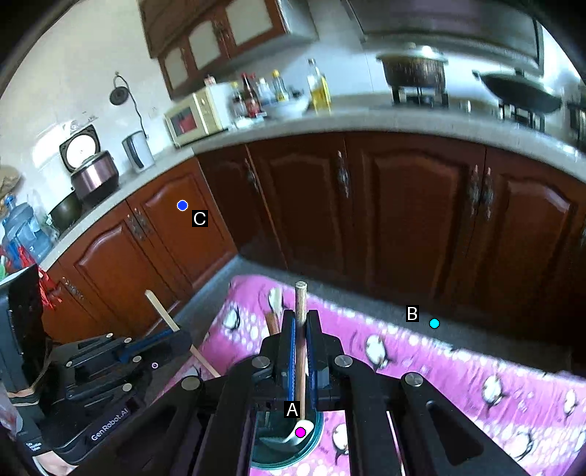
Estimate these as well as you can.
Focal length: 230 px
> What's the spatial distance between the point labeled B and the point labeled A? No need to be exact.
0.86m.
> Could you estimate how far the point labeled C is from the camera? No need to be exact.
1.01m.
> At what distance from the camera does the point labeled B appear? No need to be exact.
0.78m.
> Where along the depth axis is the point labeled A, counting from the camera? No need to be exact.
0.16m.
